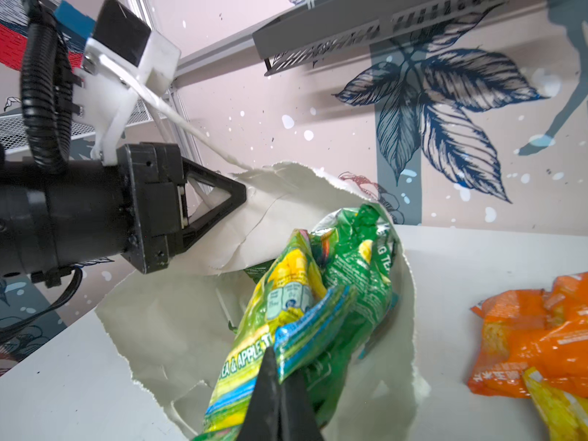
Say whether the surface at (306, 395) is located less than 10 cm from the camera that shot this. Yep.
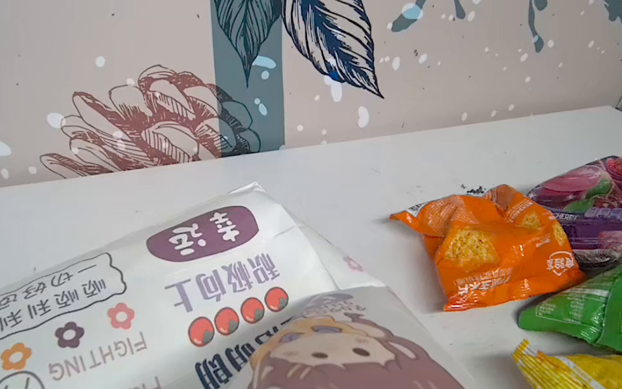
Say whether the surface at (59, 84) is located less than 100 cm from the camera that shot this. Yep.
